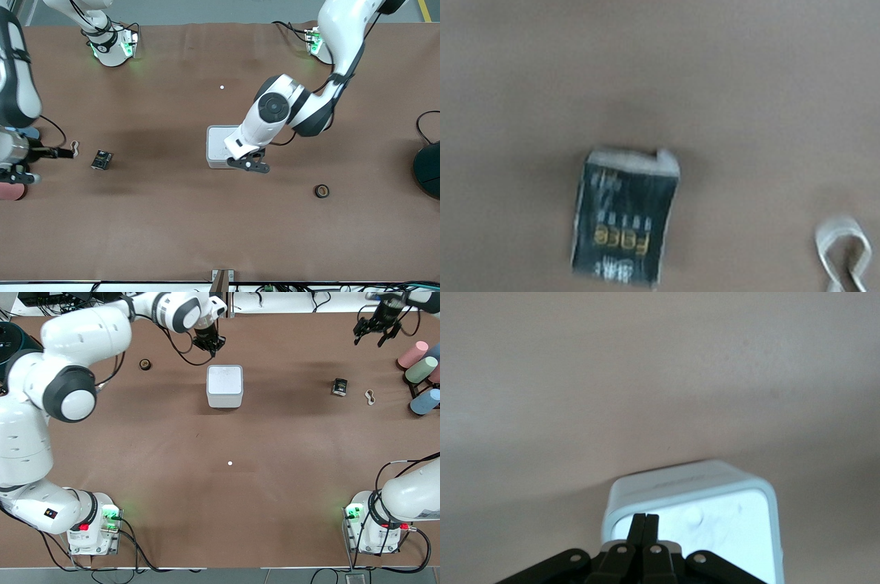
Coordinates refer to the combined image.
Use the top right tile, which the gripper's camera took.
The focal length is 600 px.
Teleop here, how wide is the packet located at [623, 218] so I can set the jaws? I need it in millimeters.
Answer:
56 millimeters.
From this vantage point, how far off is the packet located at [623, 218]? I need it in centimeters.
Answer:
35.5 centimeters.
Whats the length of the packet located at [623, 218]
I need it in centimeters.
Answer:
8.1 centimeters.
